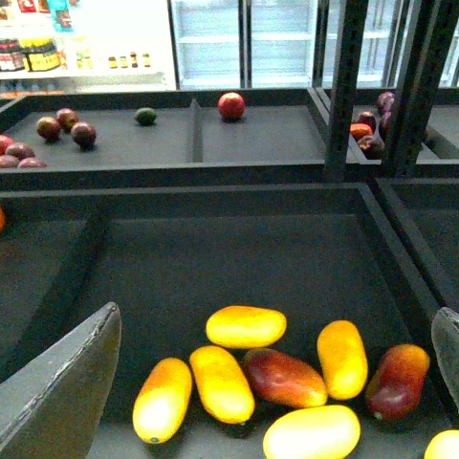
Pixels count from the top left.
Lining up the fingers on the yellow fruit near (319, 432) means moving them 7.9 centimeters right and 35.4 centimeters down.
The approach depth from the fingertips to the yellow fruit near (319, 432) is about 19.2 centimeters.
